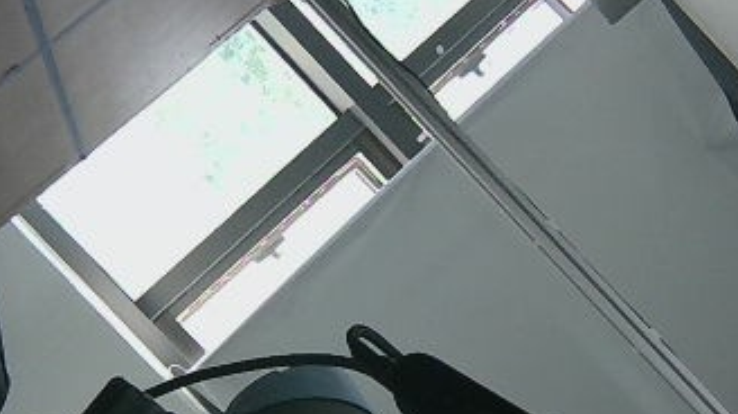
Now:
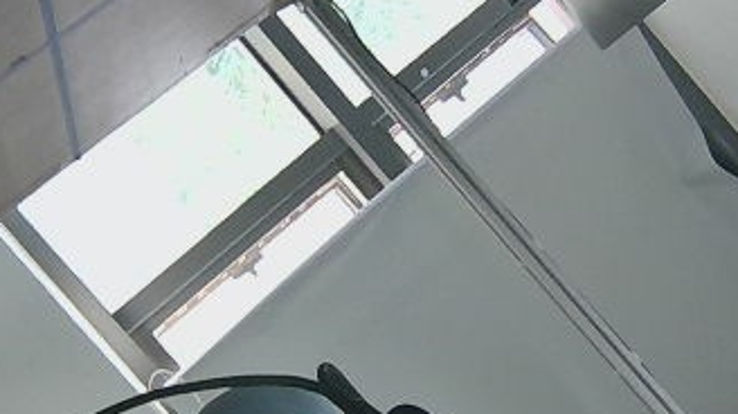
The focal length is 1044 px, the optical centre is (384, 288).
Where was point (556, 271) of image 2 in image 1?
[569, 253]
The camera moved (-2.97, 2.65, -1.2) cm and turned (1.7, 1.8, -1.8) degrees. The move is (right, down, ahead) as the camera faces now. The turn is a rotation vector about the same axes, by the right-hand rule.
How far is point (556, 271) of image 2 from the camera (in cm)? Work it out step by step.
In image 1: (569, 253)
Lens distortion: small
With the camera's turn undone = (569, 253) rotated by (-1.7, -1.8, 1.8) degrees = (536, 289)
Parallax in x = 536 − 556 = -20 px
Pixels from centre = 536 − 384 = 152 px
Depth = (focal length × move right − pixels from centre × move ahead) / parallax = (1044 × (-2.97) − 152 × (-1.2)) / (-20) = (-3100.68 − (-182.4)) / (-20) = -2918.28 / (-20) = 145.9 cm
